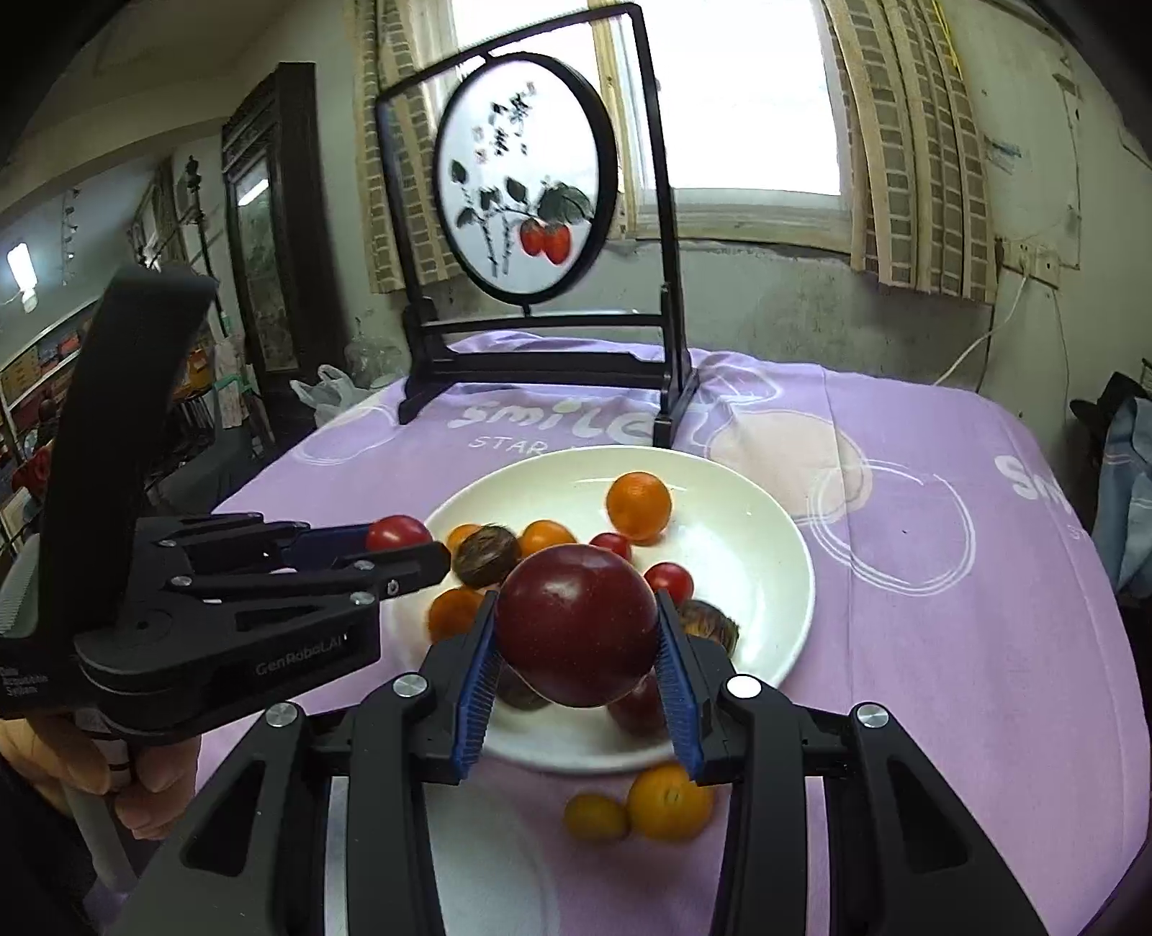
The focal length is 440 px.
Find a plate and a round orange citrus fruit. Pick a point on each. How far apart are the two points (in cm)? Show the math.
Plate: at (741, 547), depth ~ 27.9 cm
Round orange citrus fruit: at (638, 502), depth ~ 28.7 cm
Gap across the image ~ 7.6 cm
Depth gap = 28.7 - 27.9 = 0.8 cm
Distance = sqrt(gap across the image**2 + depth gap**2) = sqrt(7.6**2 + 0.8**2) = 7.6 cm
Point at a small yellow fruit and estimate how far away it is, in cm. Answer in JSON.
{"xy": [594, 817], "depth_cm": 14.8}
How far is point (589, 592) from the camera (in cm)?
9.7
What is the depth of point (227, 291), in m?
1.37
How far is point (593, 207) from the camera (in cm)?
33.7
